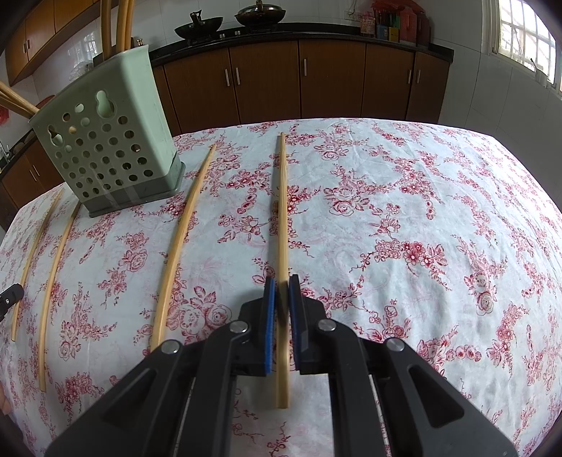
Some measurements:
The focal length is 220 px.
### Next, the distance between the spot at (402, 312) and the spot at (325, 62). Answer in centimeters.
It comes to 132.3 centimeters.

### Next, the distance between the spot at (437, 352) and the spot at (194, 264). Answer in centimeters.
It comes to 16.6 centimeters.

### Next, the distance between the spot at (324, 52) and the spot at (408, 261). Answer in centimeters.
It comes to 128.5 centimeters.

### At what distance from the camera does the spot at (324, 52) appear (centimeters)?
Estimated at 92.9 centimeters.

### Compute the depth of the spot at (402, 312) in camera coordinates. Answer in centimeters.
About 11.1 centimeters.

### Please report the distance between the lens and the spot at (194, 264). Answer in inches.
Estimated at 5.6 inches.

